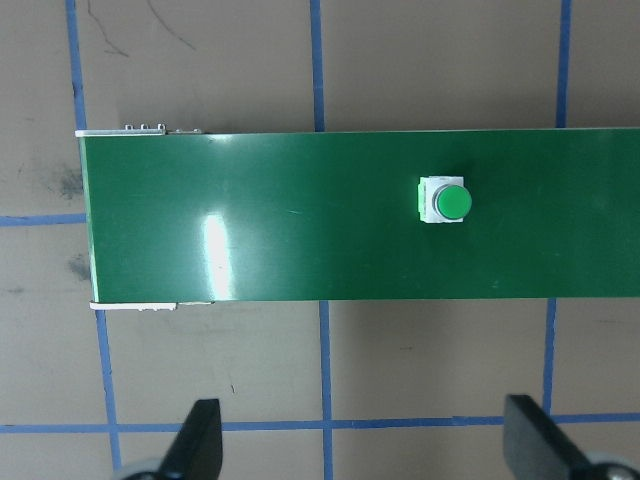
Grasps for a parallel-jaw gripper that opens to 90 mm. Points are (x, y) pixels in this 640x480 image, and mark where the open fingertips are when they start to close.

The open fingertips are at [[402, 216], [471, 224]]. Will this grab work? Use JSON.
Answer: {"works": true}

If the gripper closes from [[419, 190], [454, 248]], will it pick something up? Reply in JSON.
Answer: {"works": false, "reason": "slips"}

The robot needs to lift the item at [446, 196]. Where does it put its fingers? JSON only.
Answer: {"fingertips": [[396, 201], [485, 194]]}

